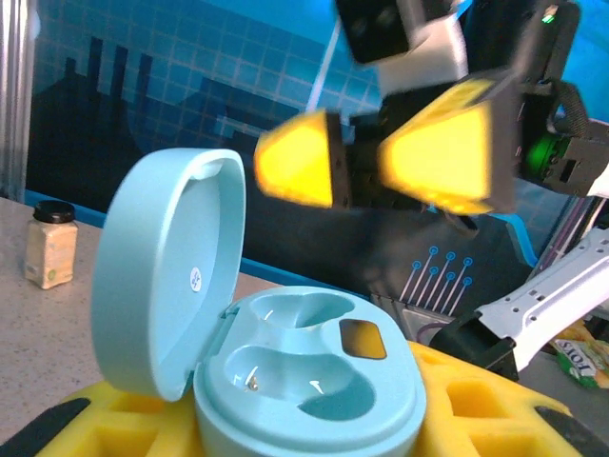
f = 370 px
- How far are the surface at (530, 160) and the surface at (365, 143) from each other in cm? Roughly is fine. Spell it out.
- Thirteen centimetres.
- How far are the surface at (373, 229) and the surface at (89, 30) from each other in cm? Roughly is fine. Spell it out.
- Sixty centimetres.
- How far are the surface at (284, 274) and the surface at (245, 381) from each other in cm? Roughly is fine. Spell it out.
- Sixty-eight centimetres.
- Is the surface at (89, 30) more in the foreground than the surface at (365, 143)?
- No.
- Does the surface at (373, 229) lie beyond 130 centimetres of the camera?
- No.
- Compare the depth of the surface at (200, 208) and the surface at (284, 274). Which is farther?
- The surface at (284, 274).
